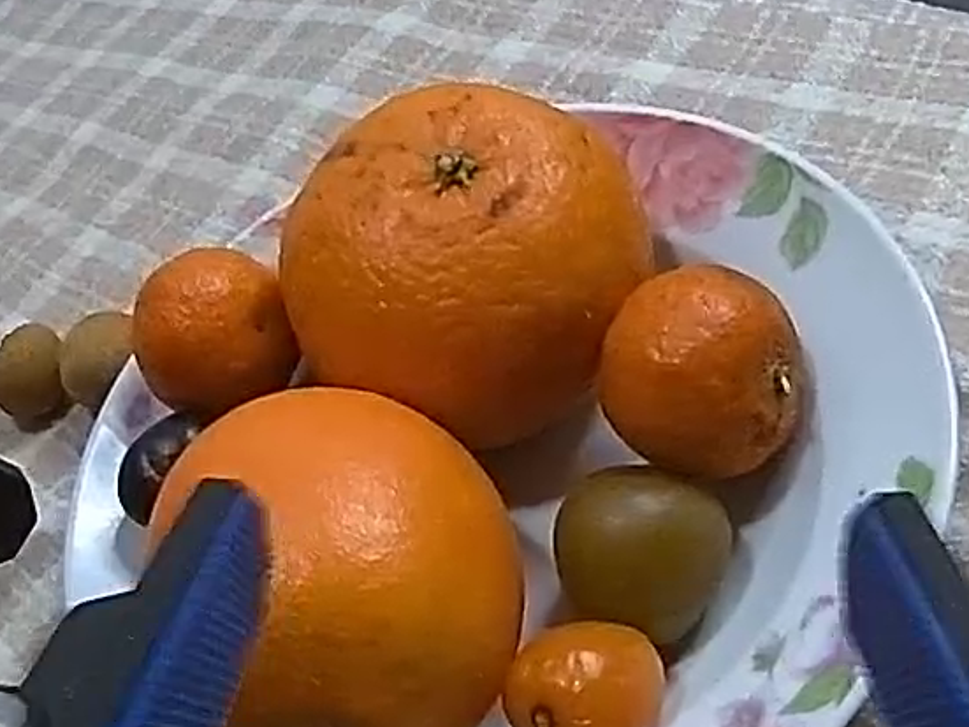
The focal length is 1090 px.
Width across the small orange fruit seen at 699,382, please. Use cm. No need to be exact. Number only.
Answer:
4
